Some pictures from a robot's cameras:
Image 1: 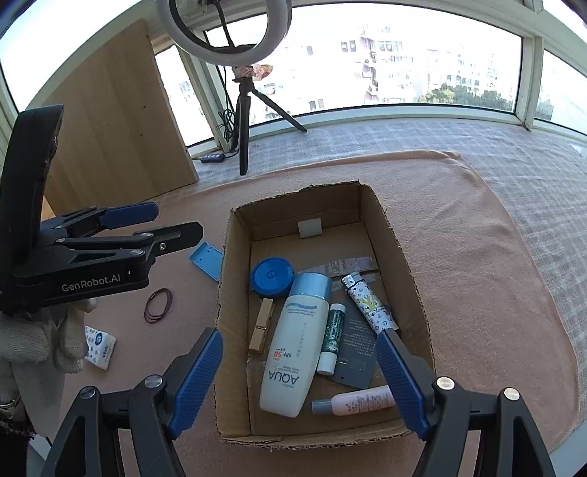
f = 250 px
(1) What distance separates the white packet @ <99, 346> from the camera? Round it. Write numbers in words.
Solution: Twenty-five centimetres.
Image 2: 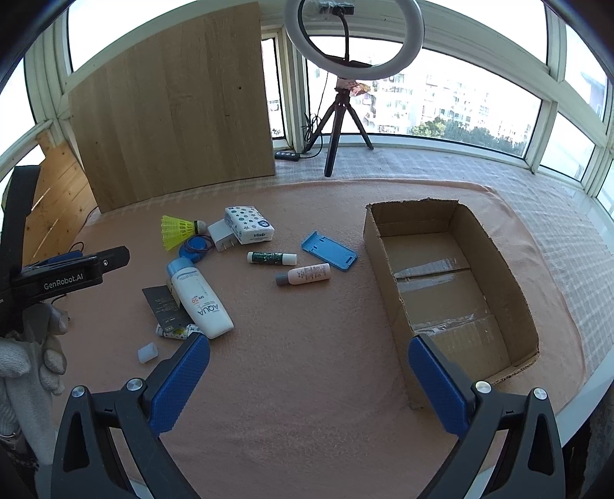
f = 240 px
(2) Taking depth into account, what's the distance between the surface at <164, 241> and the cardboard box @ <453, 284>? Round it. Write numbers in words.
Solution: Forty-five centimetres.
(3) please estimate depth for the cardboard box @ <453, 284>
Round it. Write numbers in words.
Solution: Twenty-nine centimetres.
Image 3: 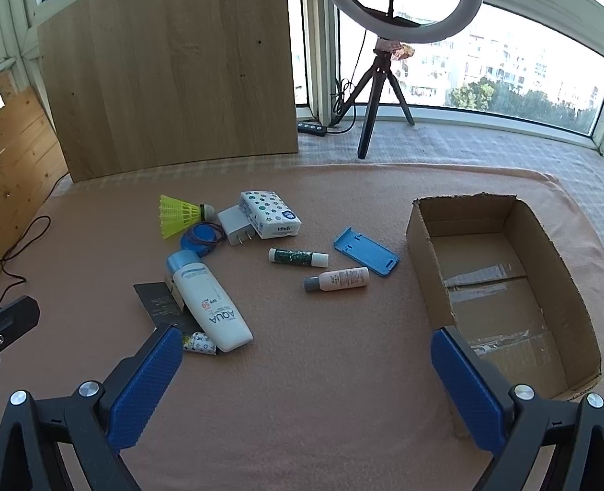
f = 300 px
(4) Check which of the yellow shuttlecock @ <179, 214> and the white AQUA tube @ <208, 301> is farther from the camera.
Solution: The yellow shuttlecock.
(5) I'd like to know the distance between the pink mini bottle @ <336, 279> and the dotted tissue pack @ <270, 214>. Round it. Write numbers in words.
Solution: Eleven centimetres.
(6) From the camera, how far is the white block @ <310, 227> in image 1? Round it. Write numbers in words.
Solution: Thirty-two centimetres.
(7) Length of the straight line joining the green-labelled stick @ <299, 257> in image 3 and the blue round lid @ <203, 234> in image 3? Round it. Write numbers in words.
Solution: Fourteen centimetres.
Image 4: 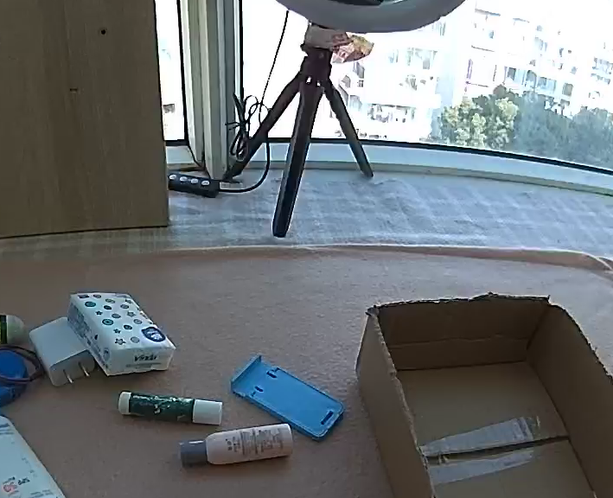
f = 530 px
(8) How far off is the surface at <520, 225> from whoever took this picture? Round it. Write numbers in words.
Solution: Sixty-four centimetres.
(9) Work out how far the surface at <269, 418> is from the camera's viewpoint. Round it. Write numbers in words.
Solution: Thirty-five centimetres.
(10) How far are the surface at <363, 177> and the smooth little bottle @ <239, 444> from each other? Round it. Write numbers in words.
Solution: Forty-four centimetres.
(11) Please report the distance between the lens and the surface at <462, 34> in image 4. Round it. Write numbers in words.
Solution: Sixty-seven centimetres.
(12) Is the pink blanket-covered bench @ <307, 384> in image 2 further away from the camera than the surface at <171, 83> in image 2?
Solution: No.
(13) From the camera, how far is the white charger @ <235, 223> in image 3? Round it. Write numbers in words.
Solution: Thirty-eight centimetres.
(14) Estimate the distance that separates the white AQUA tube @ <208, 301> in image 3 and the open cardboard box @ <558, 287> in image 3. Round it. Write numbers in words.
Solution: Forty centimetres.
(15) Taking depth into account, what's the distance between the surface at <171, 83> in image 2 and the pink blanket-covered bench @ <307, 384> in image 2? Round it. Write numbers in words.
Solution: Fifty-nine centimetres.
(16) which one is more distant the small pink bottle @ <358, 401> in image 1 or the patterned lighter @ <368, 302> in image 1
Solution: The patterned lighter.
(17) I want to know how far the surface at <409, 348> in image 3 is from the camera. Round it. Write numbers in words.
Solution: Twenty-seven centimetres.
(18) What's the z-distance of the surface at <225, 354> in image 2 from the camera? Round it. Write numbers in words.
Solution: Twenty-six centimetres.
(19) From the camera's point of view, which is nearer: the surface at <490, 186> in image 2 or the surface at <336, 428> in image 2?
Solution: The surface at <336, 428> in image 2.
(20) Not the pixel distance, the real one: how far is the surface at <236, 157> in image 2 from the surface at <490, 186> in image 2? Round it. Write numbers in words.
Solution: Sixty-two centimetres.
